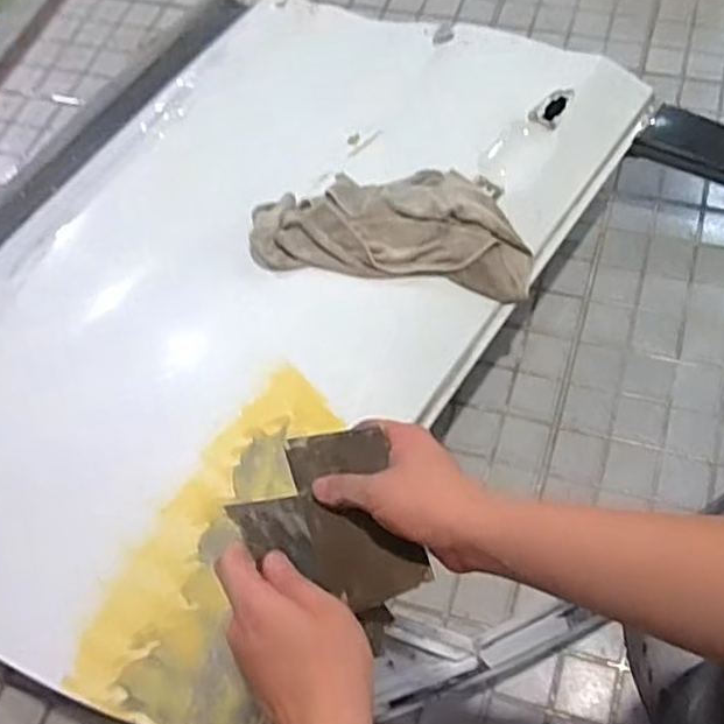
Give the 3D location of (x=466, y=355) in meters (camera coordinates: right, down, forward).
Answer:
(0.146, -0.008, 1.005)

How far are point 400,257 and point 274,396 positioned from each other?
0.255m

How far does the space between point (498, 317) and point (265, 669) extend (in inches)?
27.13

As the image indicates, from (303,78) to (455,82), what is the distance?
269mm

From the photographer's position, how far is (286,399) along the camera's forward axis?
0.948 m

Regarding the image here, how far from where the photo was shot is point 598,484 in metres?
1.066

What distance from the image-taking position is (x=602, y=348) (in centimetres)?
116.6

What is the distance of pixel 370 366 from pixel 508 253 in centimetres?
25.1

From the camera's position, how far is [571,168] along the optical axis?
1.135 meters

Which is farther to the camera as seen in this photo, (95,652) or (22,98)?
(22,98)

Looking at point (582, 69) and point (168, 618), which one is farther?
point (582, 69)

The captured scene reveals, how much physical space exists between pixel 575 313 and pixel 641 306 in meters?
0.113

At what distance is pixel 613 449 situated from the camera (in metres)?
1.085

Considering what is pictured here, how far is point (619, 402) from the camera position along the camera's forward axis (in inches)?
44.03

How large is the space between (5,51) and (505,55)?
1.301 metres

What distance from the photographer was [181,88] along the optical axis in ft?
4.675

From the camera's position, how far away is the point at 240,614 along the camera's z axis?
0.447 m

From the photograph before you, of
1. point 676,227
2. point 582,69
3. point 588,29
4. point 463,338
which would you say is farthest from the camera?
point 588,29

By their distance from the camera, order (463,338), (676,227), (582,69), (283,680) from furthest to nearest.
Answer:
(676,227), (582,69), (463,338), (283,680)

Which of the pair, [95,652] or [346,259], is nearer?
[95,652]

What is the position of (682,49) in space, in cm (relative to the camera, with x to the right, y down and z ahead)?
(68.2, -65.8, 154.9)

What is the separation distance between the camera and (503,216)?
105.6 centimetres

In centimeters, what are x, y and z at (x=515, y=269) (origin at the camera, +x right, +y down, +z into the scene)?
(21.9, -12.7, 103.1)
